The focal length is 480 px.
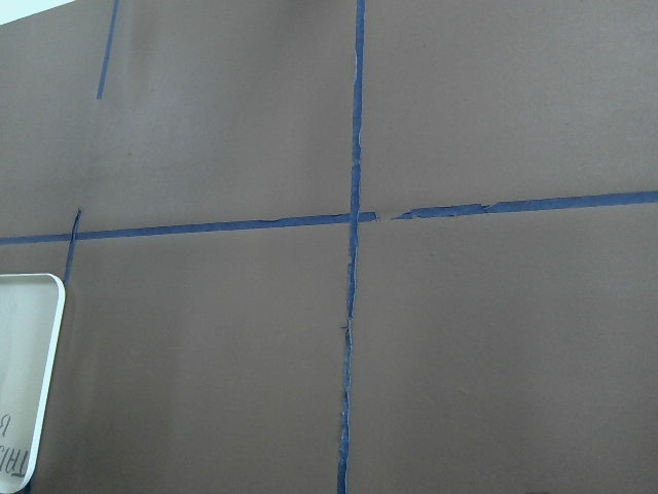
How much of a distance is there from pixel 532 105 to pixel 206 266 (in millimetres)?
380

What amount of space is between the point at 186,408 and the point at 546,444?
353 millimetres

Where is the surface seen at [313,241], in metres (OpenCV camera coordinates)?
(-0.018, -0.004, 0.502)

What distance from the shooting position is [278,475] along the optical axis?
455 mm

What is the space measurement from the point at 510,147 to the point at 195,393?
0.407 metres

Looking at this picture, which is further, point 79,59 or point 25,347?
point 79,59

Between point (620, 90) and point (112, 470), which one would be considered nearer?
point (620, 90)

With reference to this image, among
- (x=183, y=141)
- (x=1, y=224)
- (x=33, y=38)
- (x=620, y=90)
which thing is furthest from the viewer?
(x=33, y=38)

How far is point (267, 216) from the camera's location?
53.0 centimetres

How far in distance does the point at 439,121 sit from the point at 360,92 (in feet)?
0.326

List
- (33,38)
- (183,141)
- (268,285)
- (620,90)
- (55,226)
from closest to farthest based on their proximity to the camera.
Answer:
(620,90) < (268,285) < (183,141) < (55,226) < (33,38)

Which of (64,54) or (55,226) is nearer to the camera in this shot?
(55,226)

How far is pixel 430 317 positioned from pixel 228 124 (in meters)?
0.338

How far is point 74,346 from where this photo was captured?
592mm

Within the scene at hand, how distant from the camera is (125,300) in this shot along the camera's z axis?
1.898ft

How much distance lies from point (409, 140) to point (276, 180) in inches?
6.10

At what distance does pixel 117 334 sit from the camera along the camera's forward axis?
0.571m

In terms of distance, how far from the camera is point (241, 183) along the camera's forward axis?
0.555 meters

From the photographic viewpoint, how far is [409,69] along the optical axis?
507mm

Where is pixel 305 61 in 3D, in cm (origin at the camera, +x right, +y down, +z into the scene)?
(-2.9, -21.8, 56.2)

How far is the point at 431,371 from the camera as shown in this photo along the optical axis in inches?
16.77

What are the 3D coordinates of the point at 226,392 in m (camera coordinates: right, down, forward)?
(-0.108, 0.154, 0.497)

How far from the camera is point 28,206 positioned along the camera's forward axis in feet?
2.266
